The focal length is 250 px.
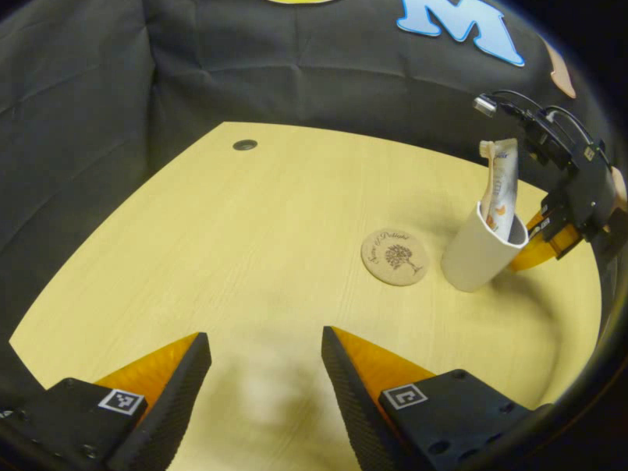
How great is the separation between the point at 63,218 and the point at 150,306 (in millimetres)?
569

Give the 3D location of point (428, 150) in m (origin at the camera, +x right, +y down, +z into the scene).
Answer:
(0.325, -0.251, 0.588)

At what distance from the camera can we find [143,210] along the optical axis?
0.360m

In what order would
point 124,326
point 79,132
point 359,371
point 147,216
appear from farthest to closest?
1. point 79,132
2. point 147,216
3. point 124,326
4. point 359,371

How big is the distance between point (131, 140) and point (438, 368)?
1033 millimetres

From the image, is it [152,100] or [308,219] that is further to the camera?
[152,100]

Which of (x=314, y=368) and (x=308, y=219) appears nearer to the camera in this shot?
(x=314, y=368)

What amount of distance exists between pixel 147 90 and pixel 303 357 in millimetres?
1005

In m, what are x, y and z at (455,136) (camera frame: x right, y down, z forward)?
(0.469, -0.341, 0.631)

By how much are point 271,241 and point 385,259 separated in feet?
0.529

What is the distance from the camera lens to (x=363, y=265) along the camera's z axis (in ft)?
1.062

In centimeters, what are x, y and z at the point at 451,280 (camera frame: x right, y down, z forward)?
(19.8, 7.1, 30.6)

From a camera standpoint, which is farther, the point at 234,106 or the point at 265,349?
the point at 234,106

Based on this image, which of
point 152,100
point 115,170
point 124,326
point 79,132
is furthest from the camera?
point 152,100

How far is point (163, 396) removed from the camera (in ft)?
0.212

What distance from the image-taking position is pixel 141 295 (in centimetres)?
25.2

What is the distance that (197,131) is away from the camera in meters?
0.775

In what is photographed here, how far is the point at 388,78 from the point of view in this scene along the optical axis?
0.566 metres

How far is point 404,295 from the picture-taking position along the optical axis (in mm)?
295

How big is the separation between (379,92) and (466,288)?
0.638 m

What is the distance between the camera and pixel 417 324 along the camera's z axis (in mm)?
266

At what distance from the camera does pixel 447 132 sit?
2.070 ft

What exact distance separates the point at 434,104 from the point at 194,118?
82.9cm
